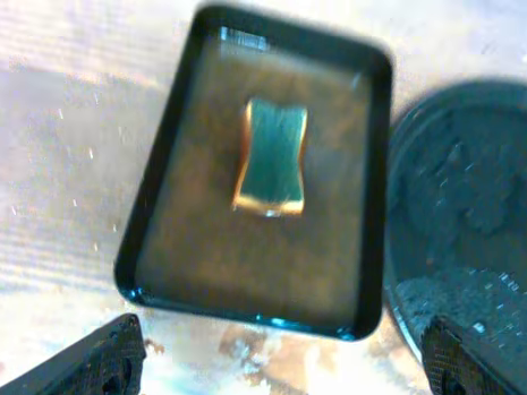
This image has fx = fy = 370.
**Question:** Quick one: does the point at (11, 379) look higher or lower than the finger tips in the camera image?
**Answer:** In the camera image, the point at (11, 379) appears lower than the finger tips.

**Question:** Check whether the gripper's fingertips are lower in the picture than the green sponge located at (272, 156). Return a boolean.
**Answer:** True.

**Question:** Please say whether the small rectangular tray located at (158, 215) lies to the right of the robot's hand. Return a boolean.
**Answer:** false

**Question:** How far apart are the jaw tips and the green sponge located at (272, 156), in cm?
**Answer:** Estimated at 21.3 cm.

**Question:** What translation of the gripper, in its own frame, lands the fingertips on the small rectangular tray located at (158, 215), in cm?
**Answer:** Shift 9.9 cm to the left, 6.3 cm down and 18.5 cm forward.

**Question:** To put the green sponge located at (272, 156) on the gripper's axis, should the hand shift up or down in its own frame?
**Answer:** To aim directly at the green sponge located at (272, 156), the end effector must shift, in its own frame, down.

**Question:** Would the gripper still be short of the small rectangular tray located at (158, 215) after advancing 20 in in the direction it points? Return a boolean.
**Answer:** false

